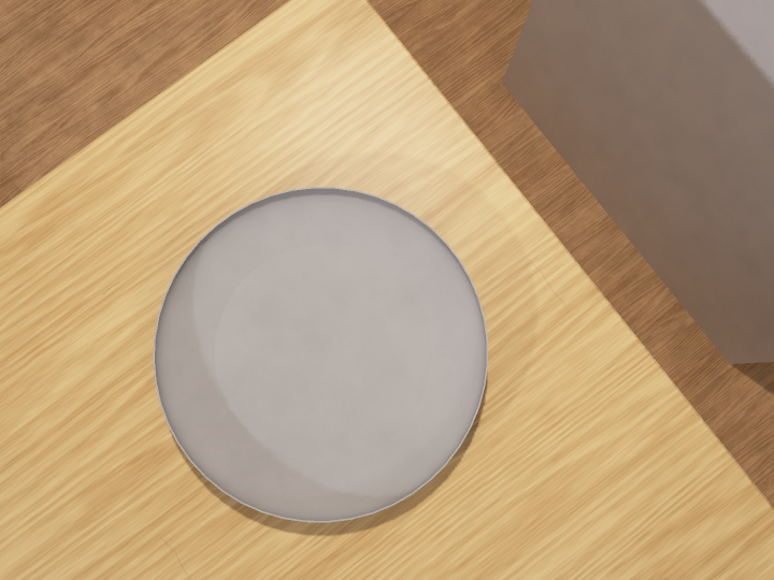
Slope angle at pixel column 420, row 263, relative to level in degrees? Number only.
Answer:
18
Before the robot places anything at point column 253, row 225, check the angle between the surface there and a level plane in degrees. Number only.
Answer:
27
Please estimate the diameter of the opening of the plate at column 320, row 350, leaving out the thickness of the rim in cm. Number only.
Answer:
24
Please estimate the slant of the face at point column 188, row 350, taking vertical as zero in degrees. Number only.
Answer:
72
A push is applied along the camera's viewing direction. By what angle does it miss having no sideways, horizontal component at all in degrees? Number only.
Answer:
7
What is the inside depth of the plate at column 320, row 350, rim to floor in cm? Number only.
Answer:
2
